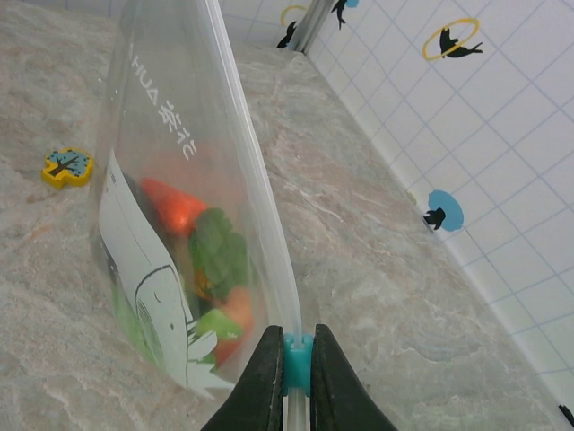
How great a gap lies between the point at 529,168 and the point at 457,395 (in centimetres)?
37.2

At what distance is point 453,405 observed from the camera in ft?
1.51

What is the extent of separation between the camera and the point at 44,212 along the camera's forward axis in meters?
0.37

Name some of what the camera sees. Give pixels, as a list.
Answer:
- food (211, 260)
- zipper (299, 364)

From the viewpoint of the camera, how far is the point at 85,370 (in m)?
0.31

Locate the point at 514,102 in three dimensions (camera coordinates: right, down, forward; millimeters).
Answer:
(368, -186, 570)

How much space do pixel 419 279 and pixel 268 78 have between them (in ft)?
1.65

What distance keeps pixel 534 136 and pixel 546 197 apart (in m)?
0.10

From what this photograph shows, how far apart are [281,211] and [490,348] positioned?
39.9 cm

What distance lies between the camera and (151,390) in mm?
322

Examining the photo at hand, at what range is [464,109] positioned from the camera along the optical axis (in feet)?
2.08

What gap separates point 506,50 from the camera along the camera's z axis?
570 millimetres

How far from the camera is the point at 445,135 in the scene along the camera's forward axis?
0.67 meters

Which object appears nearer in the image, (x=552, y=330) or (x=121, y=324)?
(x=121, y=324)

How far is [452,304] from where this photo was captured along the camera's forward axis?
57.5 cm

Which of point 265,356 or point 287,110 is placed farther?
point 287,110

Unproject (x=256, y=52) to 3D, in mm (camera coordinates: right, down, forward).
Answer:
(-78, -369, 789)

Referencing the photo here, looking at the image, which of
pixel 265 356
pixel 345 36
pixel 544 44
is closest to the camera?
pixel 265 356
